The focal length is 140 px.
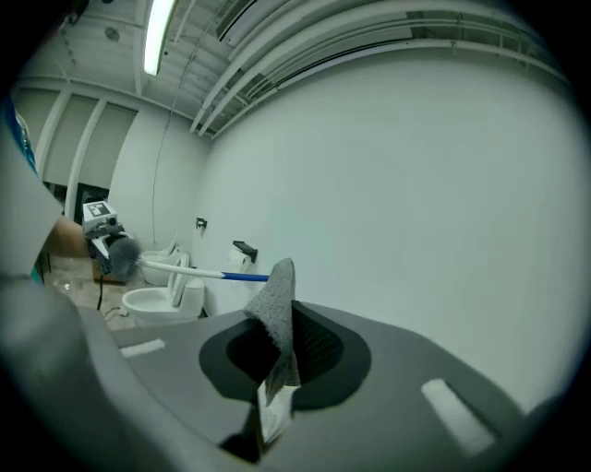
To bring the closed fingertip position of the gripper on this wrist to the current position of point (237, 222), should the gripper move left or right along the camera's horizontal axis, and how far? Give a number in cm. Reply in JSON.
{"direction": "left", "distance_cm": 43.9}

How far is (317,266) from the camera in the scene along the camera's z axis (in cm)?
59.8

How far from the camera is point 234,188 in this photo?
1195 mm

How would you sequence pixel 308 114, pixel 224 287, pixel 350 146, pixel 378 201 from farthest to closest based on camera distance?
pixel 224 287 > pixel 308 114 > pixel 350 146 > pixel 378 201

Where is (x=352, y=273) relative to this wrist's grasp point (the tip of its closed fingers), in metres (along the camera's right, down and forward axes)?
(0.231, 0.104, 0.391)

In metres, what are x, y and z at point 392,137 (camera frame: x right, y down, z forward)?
(0.411, -0.392, 0.439)

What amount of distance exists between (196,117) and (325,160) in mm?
2206

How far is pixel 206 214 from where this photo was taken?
1.590 m

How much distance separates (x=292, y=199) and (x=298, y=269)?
0.370 m

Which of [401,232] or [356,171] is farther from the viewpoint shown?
[356,171]

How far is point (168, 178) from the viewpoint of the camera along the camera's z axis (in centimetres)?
178.0

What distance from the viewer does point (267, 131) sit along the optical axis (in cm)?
101.6

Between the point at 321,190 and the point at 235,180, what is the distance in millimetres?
942

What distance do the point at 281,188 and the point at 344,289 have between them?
63.7 cm

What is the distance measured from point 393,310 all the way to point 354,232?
0.317 m

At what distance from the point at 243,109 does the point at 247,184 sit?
1135mm

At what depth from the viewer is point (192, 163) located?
1.998 metres

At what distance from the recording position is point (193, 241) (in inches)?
72.03

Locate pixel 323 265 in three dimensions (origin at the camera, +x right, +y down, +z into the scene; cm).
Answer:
(12.8, 14.1, 58.0)

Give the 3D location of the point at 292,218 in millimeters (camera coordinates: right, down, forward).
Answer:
(-7, -70, 725)

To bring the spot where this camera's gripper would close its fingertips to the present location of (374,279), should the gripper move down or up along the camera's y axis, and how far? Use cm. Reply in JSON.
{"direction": "down", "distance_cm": 11.7}

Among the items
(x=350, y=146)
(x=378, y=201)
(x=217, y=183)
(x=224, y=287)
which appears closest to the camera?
(x=378, y=201)

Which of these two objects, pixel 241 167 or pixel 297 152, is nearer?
pixel 297 152

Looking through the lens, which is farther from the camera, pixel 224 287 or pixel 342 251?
pixel 224 287

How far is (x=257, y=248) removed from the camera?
877 mm

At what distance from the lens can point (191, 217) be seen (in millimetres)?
2175

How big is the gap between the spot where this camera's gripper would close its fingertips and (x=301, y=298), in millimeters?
583
